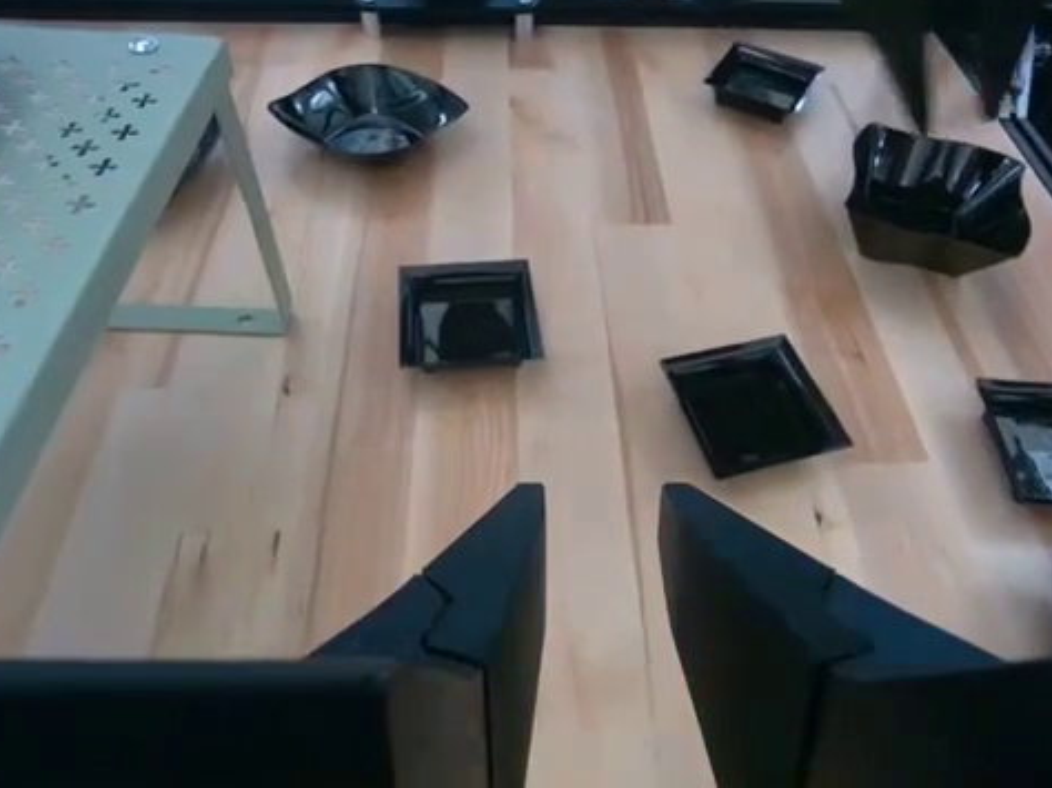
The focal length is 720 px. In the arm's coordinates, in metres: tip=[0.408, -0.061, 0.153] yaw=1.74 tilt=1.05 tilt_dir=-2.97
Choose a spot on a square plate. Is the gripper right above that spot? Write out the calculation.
Square plate: at (471, 316)
Spot straight below the gripper: (582, 772)
Error right in the picture ≈ -0.045 m
Error up in the picture ≈ 0.188 m
Picture right, in the arm's axes = (cos(yaw), sin(yaw)) = (cos(1.74), sin(1.74)) = (-0.168, 0.986)
Picture up, in the arm's axes = (-sin(yaw), cos(yaw)) = (-0.986, -0.168)
Move = error right × picture right + error up × picture up = -0.045 × (-0.168, 0.986) + 0.188 × (-0.986, -0.168) = (-0.178, -0.076) m
Goal = tip + move = (0.408, -0.061) + (-0.178, -0.076) = (0.230, -0.137) m
Distance to move = √((-0.178)² + (-0.076)²) = 0.194 m
Lined up (within 0.02 m)? 0.194 ≥ 0.02, so no
